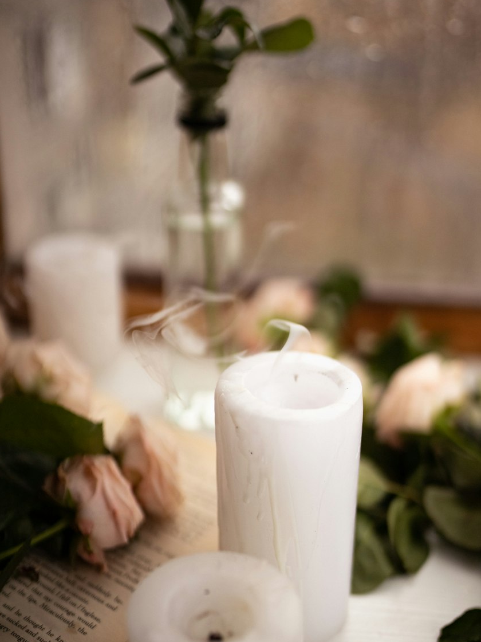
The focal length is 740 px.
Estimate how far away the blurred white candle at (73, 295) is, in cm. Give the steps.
Endpoints: (93, 235), (93, 372)
True size ≈ 11.0 cm
Size in the image = 372 - 235 = 137 px
Distance from the camera = focal length * true size / size in the image = 740 * 11.0 / 137 = 59.4 cm
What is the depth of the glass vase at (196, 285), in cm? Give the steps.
Endpoints: (210, 130), (198, 430)
True size ≈ 22.1 cm
Size in the image = sqrt((210 - 198)^2 + (430 - 130)^2) = 300 px
Distance from the camera = focal length * true size / size in the image = 740 * 22.1 / 300 = 54.5 cm
